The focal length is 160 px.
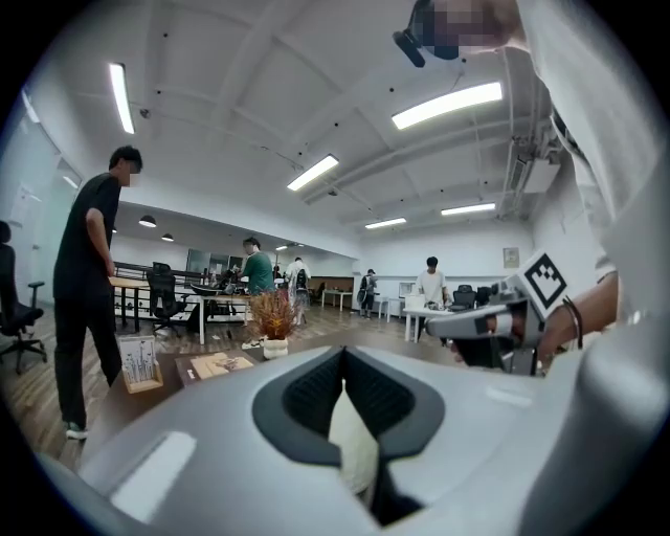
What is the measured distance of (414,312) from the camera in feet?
6.700

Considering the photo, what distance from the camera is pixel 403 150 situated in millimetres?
2268

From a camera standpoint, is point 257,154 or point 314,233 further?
point 314,233

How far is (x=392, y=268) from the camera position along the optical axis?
504.9 cm

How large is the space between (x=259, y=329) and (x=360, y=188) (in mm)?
3971

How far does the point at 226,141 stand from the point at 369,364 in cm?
406.4

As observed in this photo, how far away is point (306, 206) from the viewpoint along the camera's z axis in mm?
4380

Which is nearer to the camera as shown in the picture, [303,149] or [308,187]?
[303,149]

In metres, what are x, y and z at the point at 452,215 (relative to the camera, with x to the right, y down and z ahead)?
(3.193, -1.484, 3.726)

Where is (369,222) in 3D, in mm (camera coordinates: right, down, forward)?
(981, -1462, 4876)

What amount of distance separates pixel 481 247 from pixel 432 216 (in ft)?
5.404

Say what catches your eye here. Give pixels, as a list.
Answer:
- vase [354, 445]

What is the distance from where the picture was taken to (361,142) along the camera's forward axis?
95.76 inches

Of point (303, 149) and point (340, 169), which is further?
point (340, 169)

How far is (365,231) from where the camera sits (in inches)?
225.89

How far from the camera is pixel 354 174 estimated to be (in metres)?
3.174

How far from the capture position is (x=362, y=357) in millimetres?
89

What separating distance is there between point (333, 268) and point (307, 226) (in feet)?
6.930
